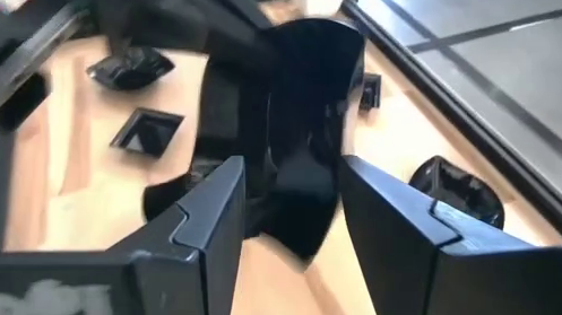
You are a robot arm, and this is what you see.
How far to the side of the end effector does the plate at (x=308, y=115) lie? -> Roughly 0.7 cm right.
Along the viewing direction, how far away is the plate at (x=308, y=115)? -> That's 15.6 cm.
